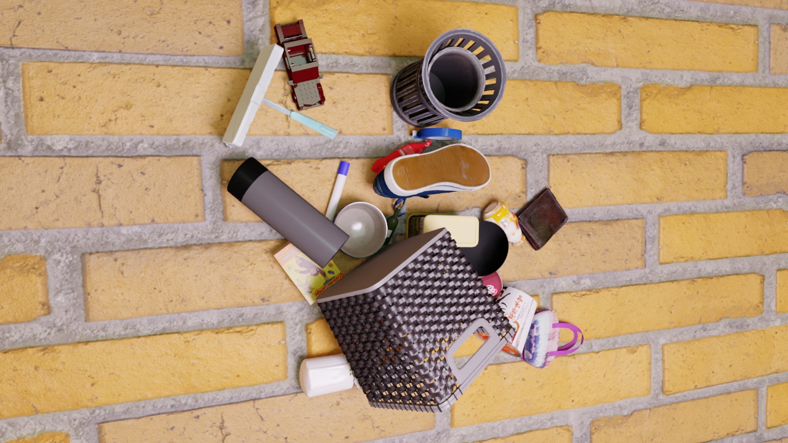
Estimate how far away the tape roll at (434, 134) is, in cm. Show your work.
Endpoints: (412, 133), (462, 133)
Physical size ≈ 10.6 cm
Size in the image = 462 − 412 = 50 px
Focal length ≈ 560 px
Depth = focal length × physical size ÷ size in the image = 560 × 10.6 ÷ 50 = 118.7 cm
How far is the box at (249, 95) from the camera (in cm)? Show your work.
Endpoints: (275, 44), (229, 146)
Physical size ≈ 20.9 cm
Size in the image = √((275 − 229)² + (146 − 44)²) = 112 px
Depth = focal length × physical size ÷ size in the image = 560 × 20.9 ÷ 112 = 104.5 cm
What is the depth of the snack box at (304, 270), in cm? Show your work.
Endpoints: (289, 243), (324, 290)
Physical size ≈ 12.1 cm
Size in the image = √((324 − 289)² + (290 − 243)²) = 59 px
Depth = focal length × physical size ÷ size in the image = 560 × 12.1 ÷ 59 = 114.8 cm
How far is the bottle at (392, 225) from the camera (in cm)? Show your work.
Endpoints: (397, 204), (383, 246)
Physical size ≈ 9.2 cm
Size in the image = √((397 − 383)² + (246 − 204)²) = 44 px
Depth = focal length × physical size ÷ size in the image = 560 × 9.2 ÷ 44 = 117.1 cm
